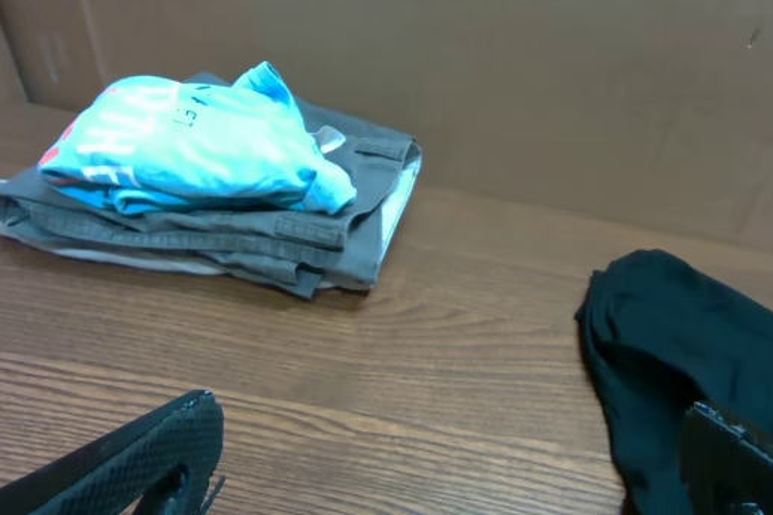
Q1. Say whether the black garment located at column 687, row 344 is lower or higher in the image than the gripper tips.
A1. Higher.

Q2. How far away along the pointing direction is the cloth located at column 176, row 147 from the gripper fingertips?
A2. ~25.6 cm.

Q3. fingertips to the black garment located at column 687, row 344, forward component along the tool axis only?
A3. ~23.3 cm.

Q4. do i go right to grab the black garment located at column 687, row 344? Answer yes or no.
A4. Yes.

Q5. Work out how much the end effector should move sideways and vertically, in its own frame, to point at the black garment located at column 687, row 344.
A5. Right by 17.9 cm and down by 16.0 cm.

